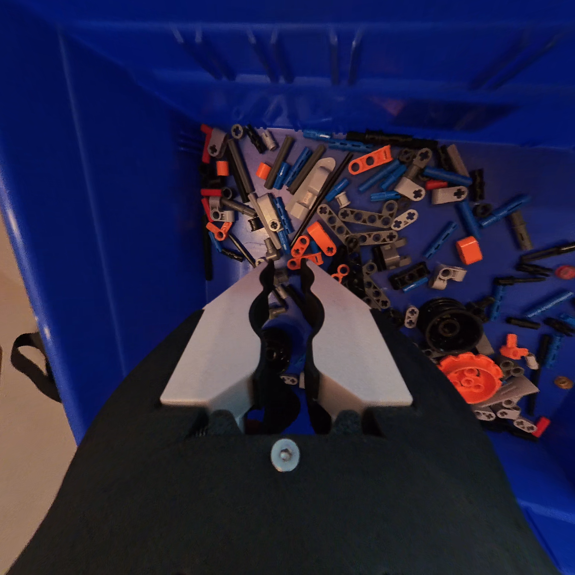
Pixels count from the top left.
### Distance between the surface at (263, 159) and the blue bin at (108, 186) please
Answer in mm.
around 85mm

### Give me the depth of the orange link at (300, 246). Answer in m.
around 0.155m

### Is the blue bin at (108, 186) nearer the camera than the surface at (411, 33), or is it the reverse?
the surface at (411, 33)

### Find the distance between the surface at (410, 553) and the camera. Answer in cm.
around 3.8cm

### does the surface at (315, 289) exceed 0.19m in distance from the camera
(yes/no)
no

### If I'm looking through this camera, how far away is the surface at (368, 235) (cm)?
around 14.8cm

